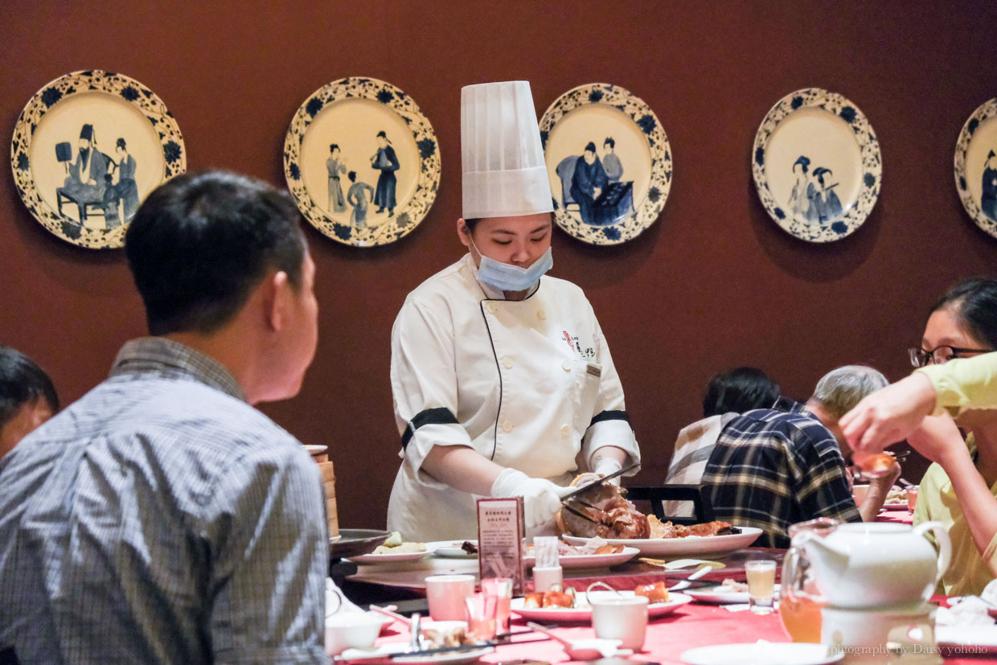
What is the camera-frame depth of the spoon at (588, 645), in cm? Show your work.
Opposite edges: (534, 630), (631, 650)
Physical size parallel to the image plane ≈ 16.5 cm
Size in the image = √((631 - 534)² + (650 - 630)²) = 99 px
Focal length ≈ 2860 px
Distance from the camera = focal length × physical size / size in the image = 2860 × 16.5 / 99 = 476.7 cm
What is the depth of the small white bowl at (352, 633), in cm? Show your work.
Opposite edges: (325, 631), (386, 619)
Physical size parallel to the image plane ≈ 10.7 cm
Size in the image = √((386 - 325)² + (631 - 619)²) = 62 px
Distance from the camera = focal length × physical size / size in the image = 2860 × 10.7 / 62 = 493.6 cm
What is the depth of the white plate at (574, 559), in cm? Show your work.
Opposite edges: (523, 563), (637, 555)
Physical size parallel to the image plane ≈ 21.4 cm
Size in the image = √((637 - 523)² + (563 - 555)²) = 114 px
Distance from the camera = focal length × physical size / size in the image = 2860 × 21.4 / 114 = 536.9 cm
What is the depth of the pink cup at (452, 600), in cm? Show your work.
Opposite edges: (425, 588), (474, 588)
Physical size parallel to the image plane ≈ 8.8 cm
Size in the image = 474 - 425 = 49 px
Distance from the camera = focal length × physical size / size in the image = 2860 × 8.8 / 49 = 513.6 cm
